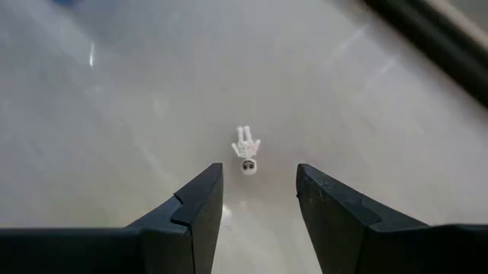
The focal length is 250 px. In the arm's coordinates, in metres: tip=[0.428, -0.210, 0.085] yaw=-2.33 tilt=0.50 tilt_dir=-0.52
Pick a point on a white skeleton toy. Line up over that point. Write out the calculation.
White skeleton toy: pixel (246, 148)
Where the gripper would land: (270, 174)
Error right in the picture ≈ -0.017 m
Error up in the picture ≈ 0.020 m
Picture right, in the arm's axes = (cos(yaw), sin(yaw)) = (cos(-2.33), sin(-2.33)) = (-0.688, -0.725)
Picture up, in the arm's axes = (-sin(yaw), cos(yaw)) = (0.725, -0.688)
Move = error right × picture right + error up × picture up = -0.017 × (-0.688, -0.725) + 0.020 × (0.725, -0.688) = (0.026, -0.001) m
Target = tip + move = (0.428, -0.210) + (0.026, -0.001) = (0.454, -0.211) m
Distance to move = √(0.026² + (-0.001)²) = 0.026 m
Lined up to begin with (within 0.02 m)? 0.026 ≥ 0.02, so no
